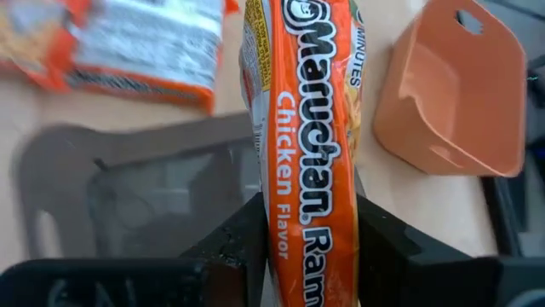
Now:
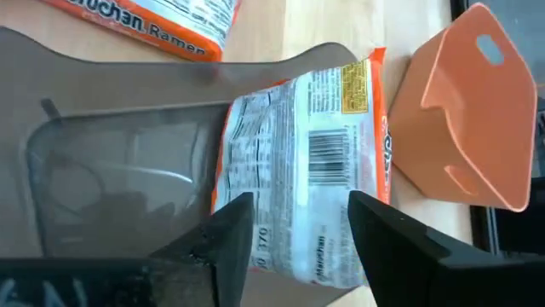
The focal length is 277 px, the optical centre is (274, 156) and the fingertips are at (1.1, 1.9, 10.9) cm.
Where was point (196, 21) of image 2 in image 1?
[187, 75]
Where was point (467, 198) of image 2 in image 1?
[459, 171]
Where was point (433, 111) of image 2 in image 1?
[406, 100]
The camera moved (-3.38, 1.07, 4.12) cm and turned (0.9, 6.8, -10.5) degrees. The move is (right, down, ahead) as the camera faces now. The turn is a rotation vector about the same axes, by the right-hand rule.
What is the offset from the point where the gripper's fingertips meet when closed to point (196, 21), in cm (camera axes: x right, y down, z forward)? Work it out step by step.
In image 1: (187, 75)
Lens distortion: small
Without the rotation = (187, 75) rotated by (-0.9, -6.8, 10.5) degrees = (167, 58)
Parallax in y = 58 − 21 = 37 px
Pixels from centre = 58 − 156 = -98 px
Depth = (focal length × move down − pixels from centre × move ahead) ÷ parallax = (277 × 1.07 − (-98) × 4.12) ÷ 37 = (296.39 − (-403.76)) ÷ 37 = 700.15 ÷ 37 = 18.9 cm
Right of the camera = (x − centre x) × depth ÷ focal length = (196 − 274) × 18.9 ÷ 277 = -5.3 cm
Down from the camera = (y − centre y) × depth ÷ focal length = (21 − 156) × 18.9 ÷ 277 = -9.2 cm
From the fingertips = (right, down, depth) − fingertips = (-5.3, -9.2, 18.9) − (1.1, 1.9, 10.9) = (-6.4, -11.1, 8.0) cm
Would closing now pinch that exact spot? no
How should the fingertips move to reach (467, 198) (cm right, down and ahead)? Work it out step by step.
In image 1: (459, 171)
Lens distortion: small
Without the rotation = (459, 171) rotated by (-0.9, -6.8, 10.5) degrees = (410, 203)
Parallax in x = 410 − 467 = -57 px
Pixels from centre = 410 − 274 = 136 px
Depth = (focal length × move right − pixels from centre × move ahead) ÷ parallax = (277 × (-3.38) − 136 × 4.12) ÷ (-57) = (-936.26 − 560.32) ÷ (-57) = -1496.58 ÷ (-57) = 26.3 cm
Right of the camera ≈ 18.5 cm
Down from the camera ≈ 4.0 cm
From the fingertips = (right, down, depth) − fingertips = (18.5, 4.0, 26.3) − (1.1, 1.9, 10.9) = (17.4, 2.1, 15.4) cm
Would closing now pinch that exact spot? no
